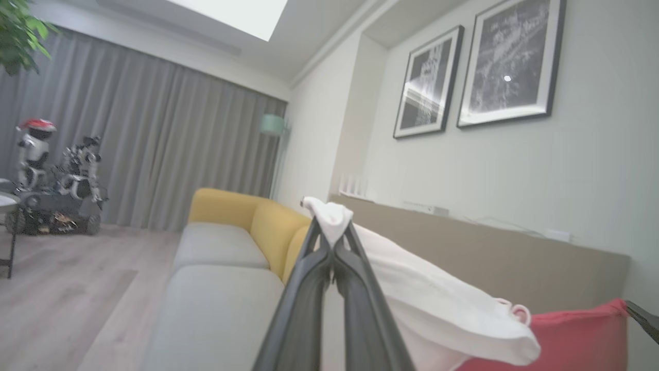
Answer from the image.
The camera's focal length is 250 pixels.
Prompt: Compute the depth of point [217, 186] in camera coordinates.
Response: Seen from the camera, point [217, 186] lies at a depth of 3.4 m.

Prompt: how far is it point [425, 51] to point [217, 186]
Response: Going straight from point [425, 51] to point [217, 186] covers 2.9 m.

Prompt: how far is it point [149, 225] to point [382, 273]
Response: The 3D distance between point [149, 225] and point [382, 273] comes to 3.7 m.

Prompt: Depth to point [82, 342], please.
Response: From where the picture was taken, point [82, 342] is about 1.1 m away.

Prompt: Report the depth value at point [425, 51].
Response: The depth at point [425, 51] is 1.6 m.

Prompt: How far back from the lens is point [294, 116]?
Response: The z-distance from the camera to point [294, 116] is 3.2 m.

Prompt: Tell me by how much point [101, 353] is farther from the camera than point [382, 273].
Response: Seen from the camera, point [101, 353] lies further off than point [382, 273] by about 0.9 m.

